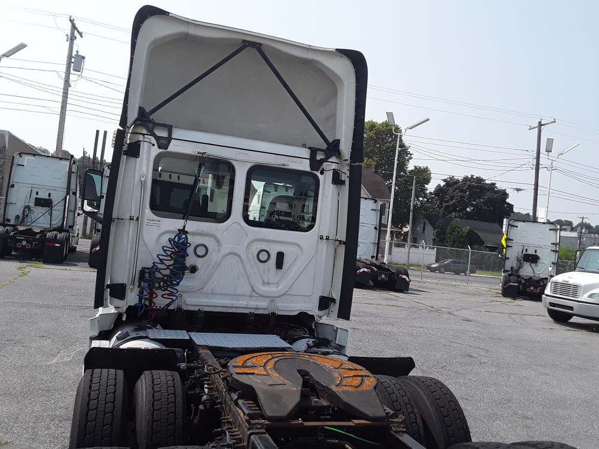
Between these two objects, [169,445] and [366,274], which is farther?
[366,274]

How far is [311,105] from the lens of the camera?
5493mm

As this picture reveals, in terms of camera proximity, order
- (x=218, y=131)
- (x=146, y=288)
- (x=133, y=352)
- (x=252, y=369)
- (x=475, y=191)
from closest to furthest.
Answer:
(x=252, y=369)
(x=133, y=352)
(x=146, y=288)
(x=218, y=131)
(x=475, y=191)

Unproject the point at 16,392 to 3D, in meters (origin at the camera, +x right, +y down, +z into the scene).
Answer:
(-2.79, 1.66, 5.49)

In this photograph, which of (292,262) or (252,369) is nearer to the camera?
(252,369)

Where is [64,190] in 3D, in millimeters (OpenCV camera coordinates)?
(-8620, -1233, 20561)

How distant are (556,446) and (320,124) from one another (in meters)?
3.62

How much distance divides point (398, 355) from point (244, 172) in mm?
5302

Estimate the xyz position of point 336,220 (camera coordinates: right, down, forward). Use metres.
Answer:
(0.35, -0.04, 5.21)

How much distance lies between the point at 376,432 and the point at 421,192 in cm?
6933

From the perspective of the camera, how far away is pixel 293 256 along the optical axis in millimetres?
5136

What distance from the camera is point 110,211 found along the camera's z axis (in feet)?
14.8

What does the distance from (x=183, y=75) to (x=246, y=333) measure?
7.97ft

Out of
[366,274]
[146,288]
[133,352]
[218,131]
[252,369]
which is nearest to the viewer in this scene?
[252,369]

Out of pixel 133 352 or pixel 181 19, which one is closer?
pixel 133 352

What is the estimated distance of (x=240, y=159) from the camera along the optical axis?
16.1ft

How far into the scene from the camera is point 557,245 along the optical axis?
24006mm

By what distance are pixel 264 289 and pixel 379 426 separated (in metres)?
2.48

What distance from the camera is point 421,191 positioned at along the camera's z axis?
231 ft

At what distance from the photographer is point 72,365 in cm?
664

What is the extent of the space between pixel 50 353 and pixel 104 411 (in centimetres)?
437

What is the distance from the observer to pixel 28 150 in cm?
4622

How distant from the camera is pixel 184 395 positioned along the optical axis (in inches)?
131
